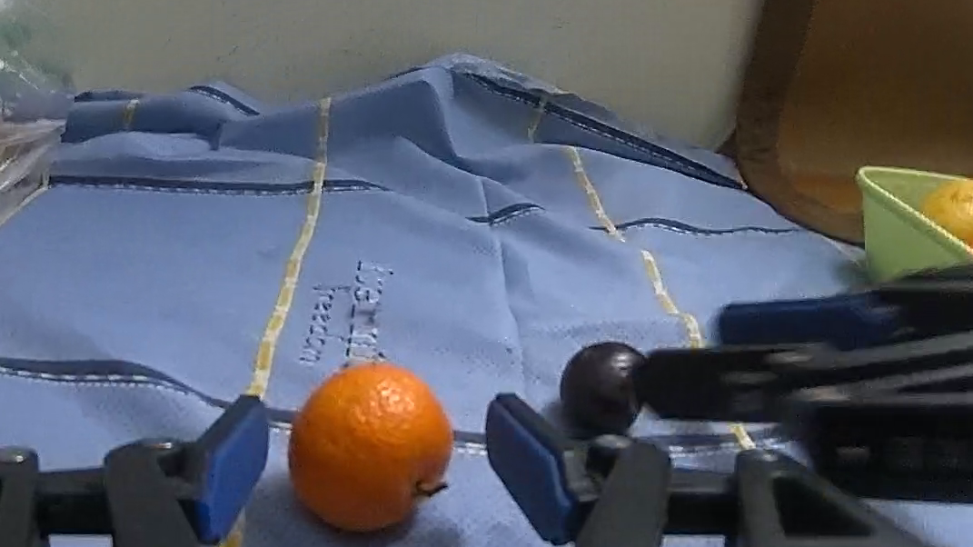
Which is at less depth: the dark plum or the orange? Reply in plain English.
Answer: The orange sits closer.
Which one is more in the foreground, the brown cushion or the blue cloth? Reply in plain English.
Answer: The nearer one is the blue cloth.
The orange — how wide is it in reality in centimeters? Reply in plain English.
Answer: 4.2 centimeters or so.
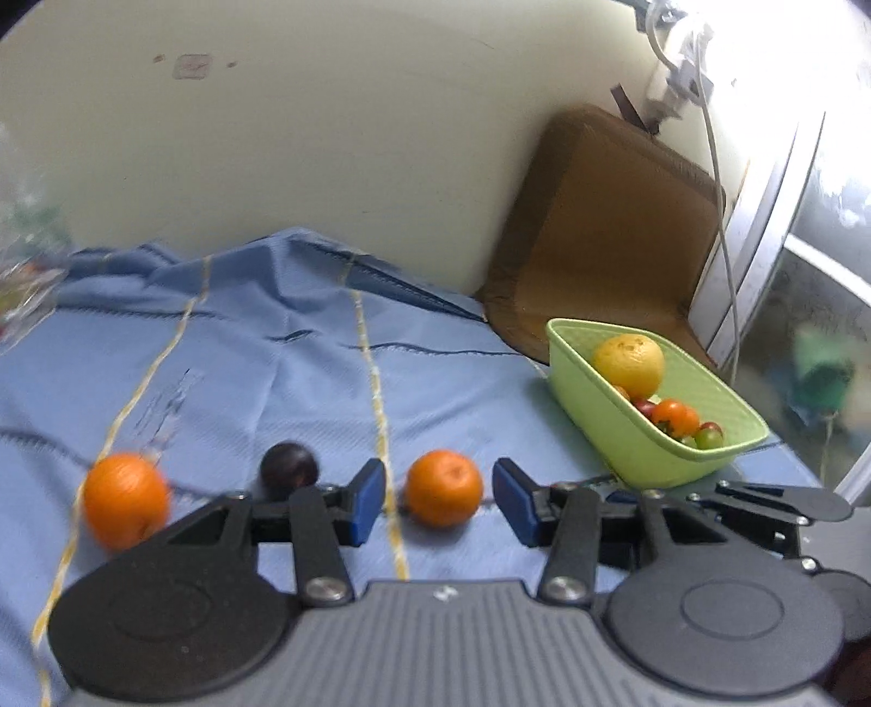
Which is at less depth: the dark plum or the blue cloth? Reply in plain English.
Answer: The dark plum sits closer.
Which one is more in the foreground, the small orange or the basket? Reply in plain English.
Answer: The nearer one is the small orange.
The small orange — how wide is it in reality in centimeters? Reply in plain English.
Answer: 3.8 centimeters or so.
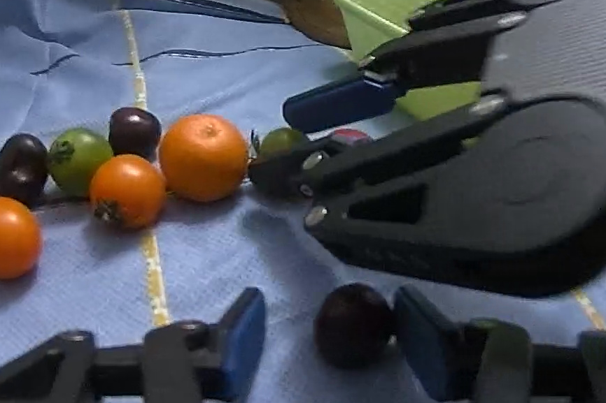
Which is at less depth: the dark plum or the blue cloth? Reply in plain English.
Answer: The dark plum sits closer.
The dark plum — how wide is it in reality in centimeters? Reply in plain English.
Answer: 2.3 centimeters or so.
